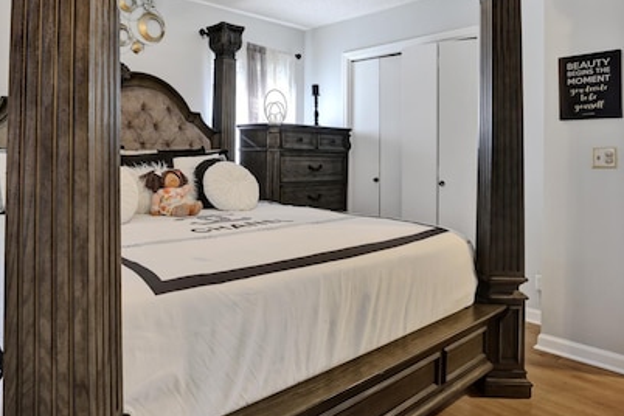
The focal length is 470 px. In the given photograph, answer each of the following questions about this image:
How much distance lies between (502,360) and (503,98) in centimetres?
125

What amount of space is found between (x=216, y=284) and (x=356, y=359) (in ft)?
2.22

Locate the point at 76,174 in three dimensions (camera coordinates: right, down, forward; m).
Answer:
(-0.40, -0.06, 0.76)

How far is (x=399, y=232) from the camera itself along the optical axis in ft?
7.42

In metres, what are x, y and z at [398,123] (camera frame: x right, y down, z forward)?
(0.75, -0.76, 4.23)

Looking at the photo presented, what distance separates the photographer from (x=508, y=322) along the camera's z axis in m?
2.44

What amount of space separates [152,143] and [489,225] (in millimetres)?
2357

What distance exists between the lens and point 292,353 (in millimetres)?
1531

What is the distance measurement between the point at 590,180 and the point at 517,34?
42.1 inches

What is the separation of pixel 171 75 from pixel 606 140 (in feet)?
9.81

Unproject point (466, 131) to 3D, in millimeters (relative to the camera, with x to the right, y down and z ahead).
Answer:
(1185, -612, 3797)

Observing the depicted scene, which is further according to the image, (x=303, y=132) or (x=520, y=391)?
(x=303, y=132)

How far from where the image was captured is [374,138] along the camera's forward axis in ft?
14.5

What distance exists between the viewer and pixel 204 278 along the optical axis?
1374mm

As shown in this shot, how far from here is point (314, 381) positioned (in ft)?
5.25

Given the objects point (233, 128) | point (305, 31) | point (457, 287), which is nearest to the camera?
point (457, 287)

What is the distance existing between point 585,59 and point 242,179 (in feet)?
6.93

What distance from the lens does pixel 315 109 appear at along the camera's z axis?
4749 millimetres

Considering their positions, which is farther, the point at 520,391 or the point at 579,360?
the point at 579,360

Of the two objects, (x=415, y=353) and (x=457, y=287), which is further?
(x=457, y=287)

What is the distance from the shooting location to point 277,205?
3.18 meters

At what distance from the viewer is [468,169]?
3809mm

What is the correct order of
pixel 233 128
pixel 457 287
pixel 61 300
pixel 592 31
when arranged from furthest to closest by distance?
pixel 233 128, pixel 592 31, pixel 457 287, pixel 61 300
